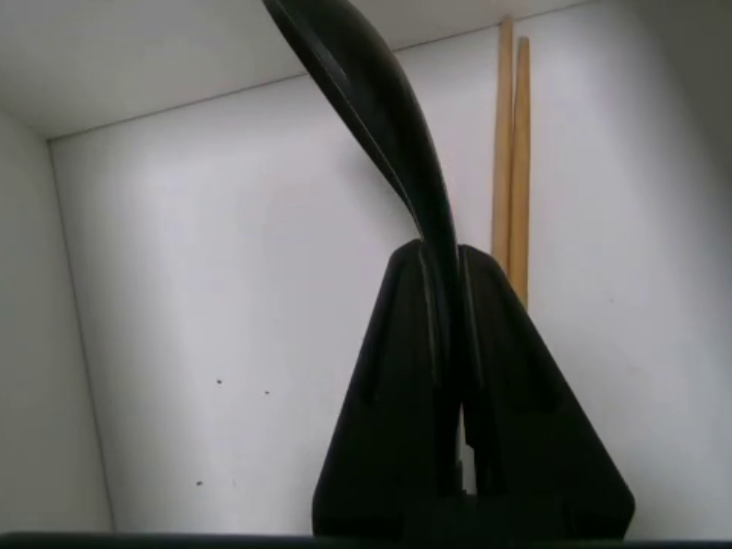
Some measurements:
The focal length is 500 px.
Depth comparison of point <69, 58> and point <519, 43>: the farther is point <519, 43>.
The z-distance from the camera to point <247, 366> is 17cm.
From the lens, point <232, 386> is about 16cm away.
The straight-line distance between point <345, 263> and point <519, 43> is 12cm.
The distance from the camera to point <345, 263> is 17cm.
